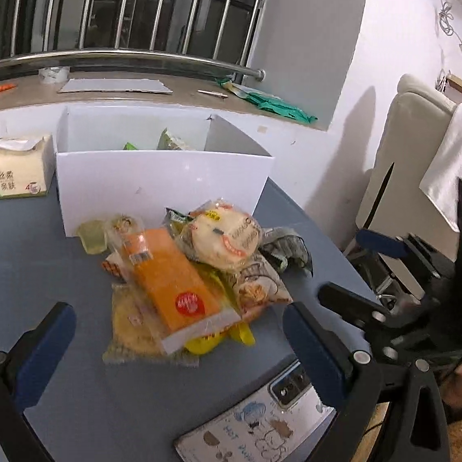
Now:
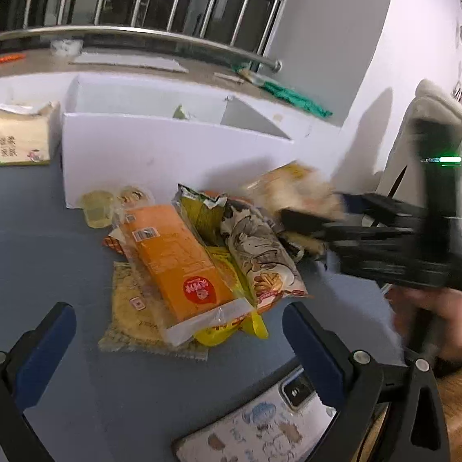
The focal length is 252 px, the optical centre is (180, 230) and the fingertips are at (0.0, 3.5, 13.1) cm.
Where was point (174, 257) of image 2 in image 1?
[166, 276]
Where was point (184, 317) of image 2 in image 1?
[177, 329]
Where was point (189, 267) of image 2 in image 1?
[180, 284]
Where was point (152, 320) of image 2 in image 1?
[148, 333]
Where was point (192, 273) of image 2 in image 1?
[182, 289]
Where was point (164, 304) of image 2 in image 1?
[159, 318]
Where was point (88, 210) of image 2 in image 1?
[85, 238]
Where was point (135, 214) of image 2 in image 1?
[130, 239]
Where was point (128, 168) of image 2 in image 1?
[118, 199]
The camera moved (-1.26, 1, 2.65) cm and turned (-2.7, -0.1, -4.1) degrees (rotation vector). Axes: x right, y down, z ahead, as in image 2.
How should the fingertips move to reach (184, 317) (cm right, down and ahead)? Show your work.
Same point in image 1: (177, 329)
Lens distortion: too large to triangulate
Estimated depth ≈ 17.8 cm
Right of the camera ≈ 0.3 cm
Down from the camera ≈ 6.4 cm
Offset = (right, down, depth) - fingertips = (0.3, 6.4, 17.8) - (0.0, 3.5, 13.1) = (0.3, 2.9, 4.7) cm
If I closed now, would that point be between the fingertips? no
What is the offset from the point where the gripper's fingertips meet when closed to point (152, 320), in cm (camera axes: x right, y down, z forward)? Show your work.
Same point in image 1: (148, 333)
Lens distortion: too large to triangulate
Estimated depth ≈ 19.1 cm
Right of the camera ≈ -2.3 cm
Down from the camera ≈ 7.1 cm
Offset = (right, down, depth) - fingertips = (-2.3, 7.1, 19.1) - (0.0, 3.5, 13.1) = (-2.3, 3.6, 6.0) cm
If I closed now, would that point be between the fingertips? no
